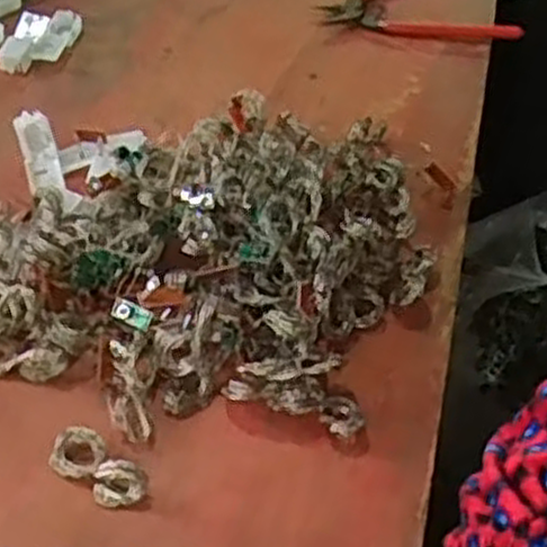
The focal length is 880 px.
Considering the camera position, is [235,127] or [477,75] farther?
[477,75]

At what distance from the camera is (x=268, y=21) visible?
66.2 cm

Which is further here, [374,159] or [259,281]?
[374,159]

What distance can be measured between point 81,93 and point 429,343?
281 millimetres

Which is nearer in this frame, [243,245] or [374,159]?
[243,245]

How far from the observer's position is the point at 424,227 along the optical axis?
1.657 ft

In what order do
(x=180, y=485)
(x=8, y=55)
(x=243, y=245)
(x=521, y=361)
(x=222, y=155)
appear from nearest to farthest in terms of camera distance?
(x=180, y=485) < (x=243, y=245) < (x=222, y=155) < (x=8, y=55) < (x=521, y=361)

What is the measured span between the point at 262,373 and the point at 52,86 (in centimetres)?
27.9

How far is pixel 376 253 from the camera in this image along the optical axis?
475 millimetres

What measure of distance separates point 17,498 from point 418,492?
0.174 metres

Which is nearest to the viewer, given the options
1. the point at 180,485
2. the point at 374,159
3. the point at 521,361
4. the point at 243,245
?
the point at 180,485

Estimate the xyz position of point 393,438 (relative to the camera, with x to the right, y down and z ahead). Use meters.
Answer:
(0.056, 0.077, 0.409)

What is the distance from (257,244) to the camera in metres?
0.436

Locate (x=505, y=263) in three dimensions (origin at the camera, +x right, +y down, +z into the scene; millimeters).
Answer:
(249, -10, 933)

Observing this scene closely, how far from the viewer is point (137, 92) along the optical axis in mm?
595

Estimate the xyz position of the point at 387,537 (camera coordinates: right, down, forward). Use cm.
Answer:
(4.9, 11.3, 37.5)

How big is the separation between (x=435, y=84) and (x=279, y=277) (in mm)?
251

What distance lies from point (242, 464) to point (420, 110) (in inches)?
11.83

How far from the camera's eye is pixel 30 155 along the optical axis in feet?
1.740

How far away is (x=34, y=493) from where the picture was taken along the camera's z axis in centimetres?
38.6

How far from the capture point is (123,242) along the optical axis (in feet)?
1.501

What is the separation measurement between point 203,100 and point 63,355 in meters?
0.251

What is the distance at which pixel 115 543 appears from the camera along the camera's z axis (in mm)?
371
